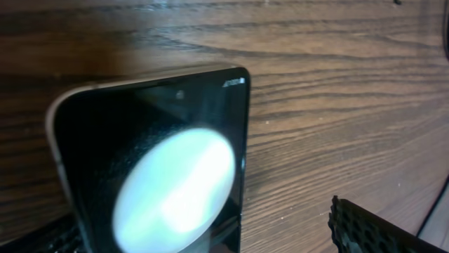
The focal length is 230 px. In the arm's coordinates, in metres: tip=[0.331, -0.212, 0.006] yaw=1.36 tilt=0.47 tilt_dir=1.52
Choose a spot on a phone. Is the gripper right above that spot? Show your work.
Phone: at (147, 133)
Where the gripper would land: (203, 179)
Error right in the image ≈ -0.025 m
Error up in the image ≈ 0.034 m
Image right, in the arm's axes = (cos(yaw), sin(yaw)) = (cos(1.36), sin(1.36)) = (0.209, 0.978)
Image up, in the arm's axes = (-sin(yaw), cos(yaw)) = (-0.978, 0.209)
Move = error right × image right + error up × image up = -0.025 × (0.209, 0.978) + 0.034 × (-0.978, 0.209) = (-0.038, -0.017) m
Goal = tip + move = (0.331, -0.212) + (-0.038, -0.017) = (0.293, -0.229) m
Distance to move = √((-0.038)² + (-0.017)²) = 0.042 m
Lined up (within 0.02 m)? 0.042 ≥ 0.02, so no
